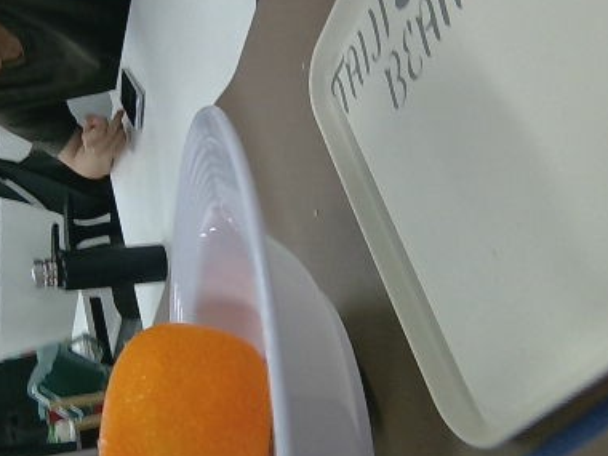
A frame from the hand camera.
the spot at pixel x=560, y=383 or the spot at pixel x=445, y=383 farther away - The spot at pixel x=445, y=383.
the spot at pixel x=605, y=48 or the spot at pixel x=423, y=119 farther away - The spot at pixel x=423, y=119.
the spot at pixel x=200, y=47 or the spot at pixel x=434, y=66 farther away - The spot at pixel x=200, y=47.
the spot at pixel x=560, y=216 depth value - 33 centimetres.
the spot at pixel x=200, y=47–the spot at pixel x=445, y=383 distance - 66 centimetres.
